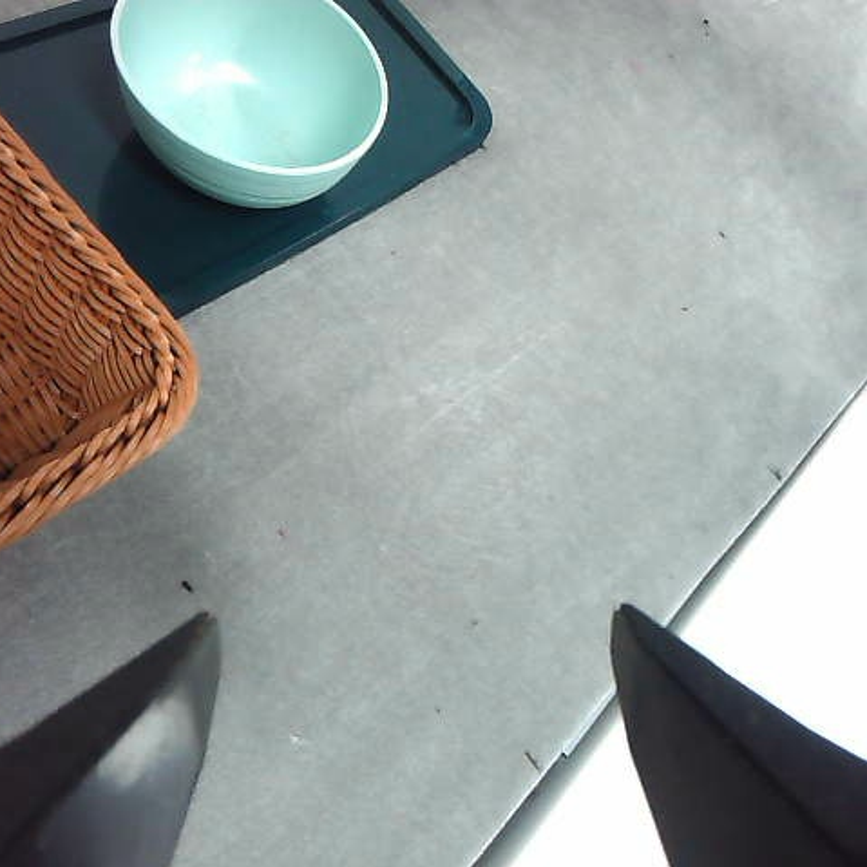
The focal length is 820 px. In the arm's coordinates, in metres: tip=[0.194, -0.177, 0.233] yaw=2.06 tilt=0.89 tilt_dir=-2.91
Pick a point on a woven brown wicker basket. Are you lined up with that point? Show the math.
Woven brown wicker basket: at (62, 371)
Spot straight below the gripper: (248, 781)
Offset right in the picture ~ -0.088 m
Offset up in the picture ~ 0.141 m
Picture right, in the arm's axes = (cos(yaw), sin(yaw)) = (cos(2.06), sin(2.06)) = (-0.470, 0.883)
Picture up, in the arm's axes = (-sin(yaw), cos(yaw)) = (-0.883, -0.470)
Move = offset right * picture right + offset up * picture up = -0.088 * (-0.470, 0.883) + 0.141 * (-0.883, -0.470) = (-0.083, -0.144) m
New position = tip + move = (0.194, -0.177) + (-0.083, -0.144) = (0.111, -0.321) m
Distance to move = sqrt((-0.083)**2 + (-0.144)**2) = 0.166 m
Lined up (within 0.02 m)? 0.166 >= 0.02, so no
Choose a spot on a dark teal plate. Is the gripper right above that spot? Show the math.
Dark teal plate: at (46, 67)
Spot straight below the gripper: (248, 781)
Offset right in the picture ~ -0.126 m
Offset up in the picture ~ 0.305 m
Picture right, in the arm's axes = (cos(yaw), sin(yaw)) = (cos(2.06), sin(2.06)) = (-0.470, 0.883)
Picture up, in the arm's axes = (-sin(yaw), cos(yaw)) = (-0.883, -0.470)
Move = offset right * picture right + offset up * picture up = -0.126 * (-0.470, 0.883) + 0.305 * (-0.883, -0.470) = (-0.210, -0.255) m
New position = tip + move = (0.194, -0.177) + (-0.210, -0.255) = (-0.016, -0.432) m
Distance to move = sqrt((-0.210)**2 + (-0.255)**2) = 0.330 m
Lined up (within 0.02 m)? 0.330 >= 0.02, so no
